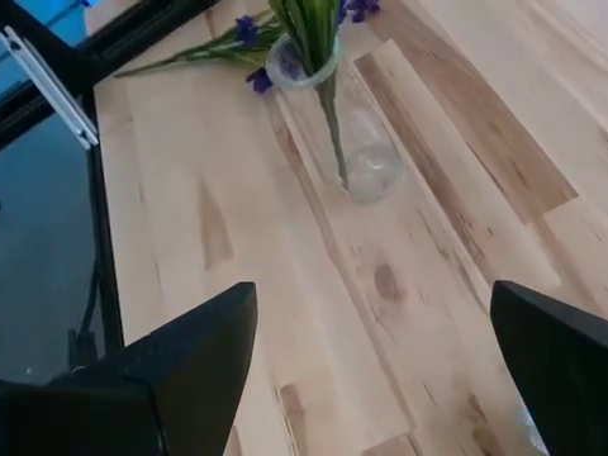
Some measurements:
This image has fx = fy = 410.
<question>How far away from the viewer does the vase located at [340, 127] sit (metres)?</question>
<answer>0.287 metres</answer>
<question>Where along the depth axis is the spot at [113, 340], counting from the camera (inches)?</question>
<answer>15.9 inches</answer>
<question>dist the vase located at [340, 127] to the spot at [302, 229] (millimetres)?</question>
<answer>109 millimetres</answer>
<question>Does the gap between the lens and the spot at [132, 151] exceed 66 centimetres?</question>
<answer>No</answer>
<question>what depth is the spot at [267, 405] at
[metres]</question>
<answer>0.319 metres</answer>
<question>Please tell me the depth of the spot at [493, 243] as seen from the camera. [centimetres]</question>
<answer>29.2 centimetres</answer>
